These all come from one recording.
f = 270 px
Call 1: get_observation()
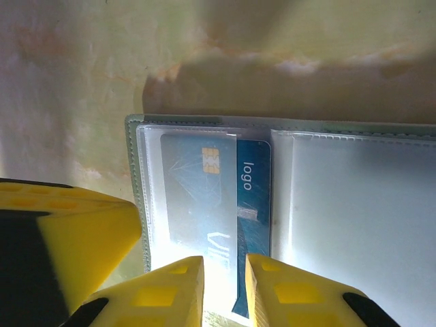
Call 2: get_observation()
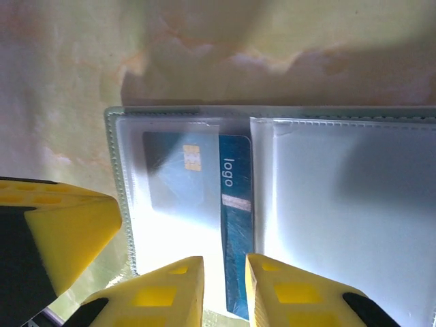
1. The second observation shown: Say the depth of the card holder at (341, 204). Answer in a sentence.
That's 86 millimeters.
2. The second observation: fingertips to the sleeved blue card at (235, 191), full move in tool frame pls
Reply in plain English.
Approximately 4 millimeters to the right, 19 millimeters up and 21 millimeters forward.
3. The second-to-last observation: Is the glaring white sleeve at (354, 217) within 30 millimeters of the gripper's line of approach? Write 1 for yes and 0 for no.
0
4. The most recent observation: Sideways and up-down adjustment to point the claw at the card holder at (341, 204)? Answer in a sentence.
38 millimeters to the right and 24 millimeters up should do it.
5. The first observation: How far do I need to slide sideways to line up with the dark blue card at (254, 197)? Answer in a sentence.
I'd say 12 millimeters to the right.
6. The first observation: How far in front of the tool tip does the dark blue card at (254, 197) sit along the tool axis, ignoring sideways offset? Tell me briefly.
Estimated 24 millimeters.
